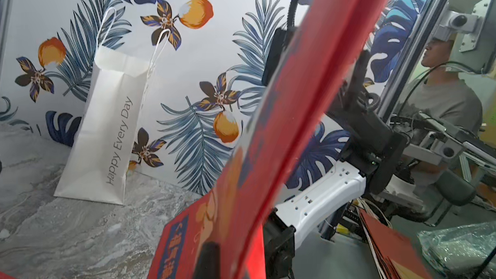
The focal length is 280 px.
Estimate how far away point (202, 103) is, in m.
0.775
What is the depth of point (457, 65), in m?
0.666
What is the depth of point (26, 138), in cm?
71.2
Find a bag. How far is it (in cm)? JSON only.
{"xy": [94, 173], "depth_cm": 59.8}
